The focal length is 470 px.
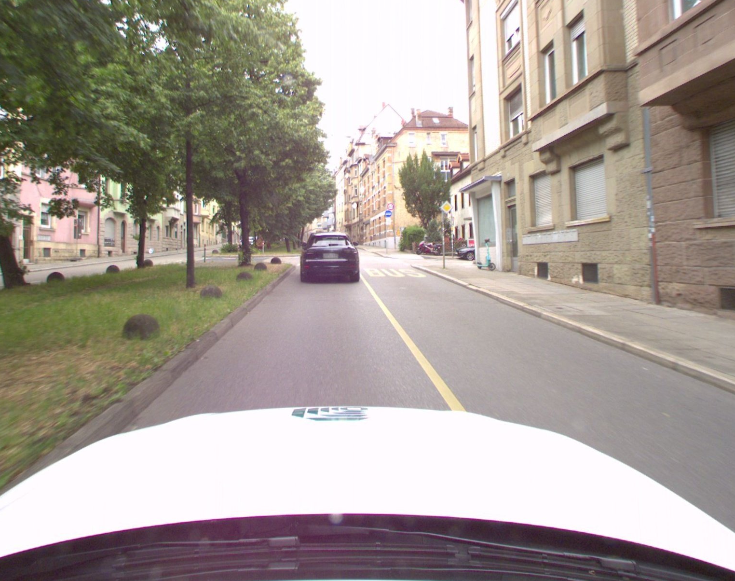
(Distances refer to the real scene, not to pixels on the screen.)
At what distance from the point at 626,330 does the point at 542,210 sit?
882 cm

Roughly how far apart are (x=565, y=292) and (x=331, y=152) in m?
9.58

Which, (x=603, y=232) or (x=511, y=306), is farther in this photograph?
(x=603, y=232)

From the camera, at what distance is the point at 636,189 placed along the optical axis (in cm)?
1048

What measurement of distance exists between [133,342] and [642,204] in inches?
400

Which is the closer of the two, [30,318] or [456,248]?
[30,318]

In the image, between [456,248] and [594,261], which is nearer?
[594,261]

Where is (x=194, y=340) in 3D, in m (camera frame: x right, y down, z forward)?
(-2.33, 0.65, 6.14)

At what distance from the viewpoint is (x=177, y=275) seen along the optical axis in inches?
592

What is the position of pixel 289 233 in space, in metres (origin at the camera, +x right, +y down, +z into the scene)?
(-6.56, -4.63, 37.65)

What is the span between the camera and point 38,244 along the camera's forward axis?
27.3 m

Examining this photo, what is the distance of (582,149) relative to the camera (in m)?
12.5

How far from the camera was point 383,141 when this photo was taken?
182 feet

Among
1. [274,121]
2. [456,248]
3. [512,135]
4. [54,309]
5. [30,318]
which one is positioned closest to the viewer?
[30,318]

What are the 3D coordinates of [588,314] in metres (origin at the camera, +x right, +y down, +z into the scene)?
(3.90, 0.36, 8.96)

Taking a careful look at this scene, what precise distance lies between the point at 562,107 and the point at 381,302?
7051 mm

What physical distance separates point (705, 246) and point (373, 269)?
13820 millimetres

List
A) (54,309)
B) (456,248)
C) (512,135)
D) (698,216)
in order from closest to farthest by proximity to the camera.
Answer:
(54,309) < (698,216) < (512,135) < (456,248)

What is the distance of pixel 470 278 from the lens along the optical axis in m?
16.0

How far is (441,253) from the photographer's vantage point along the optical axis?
37.9m

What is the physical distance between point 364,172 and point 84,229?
42.8m

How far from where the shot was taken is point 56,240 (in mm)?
29172

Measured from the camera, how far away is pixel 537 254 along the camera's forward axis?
51.4 feet
